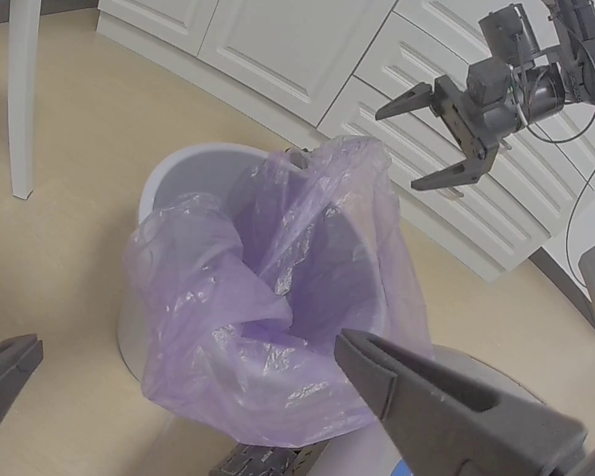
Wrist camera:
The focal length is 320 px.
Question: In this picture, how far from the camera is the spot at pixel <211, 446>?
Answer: around 35.3cm

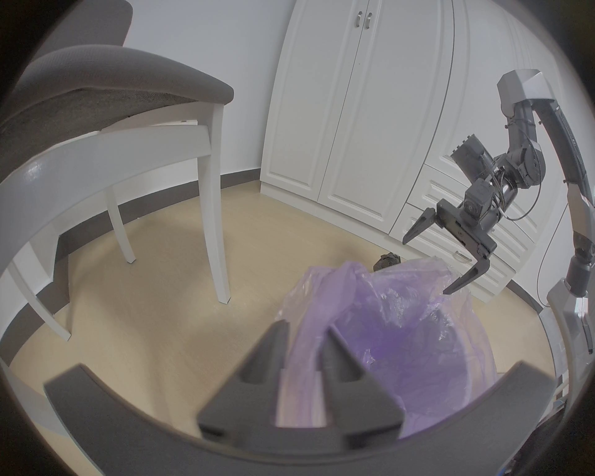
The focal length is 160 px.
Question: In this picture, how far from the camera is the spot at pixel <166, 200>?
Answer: around 65.8cm

